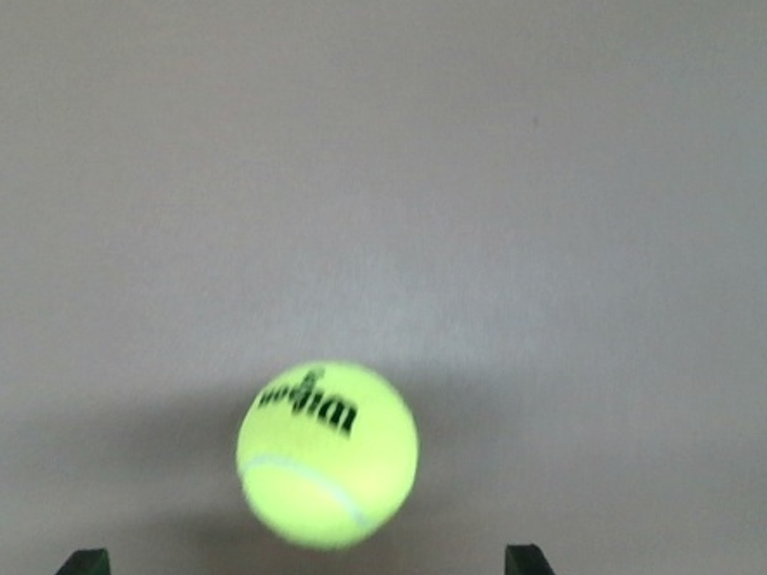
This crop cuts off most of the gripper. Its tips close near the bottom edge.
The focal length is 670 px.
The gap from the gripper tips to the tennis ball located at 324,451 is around 7.7 cm.
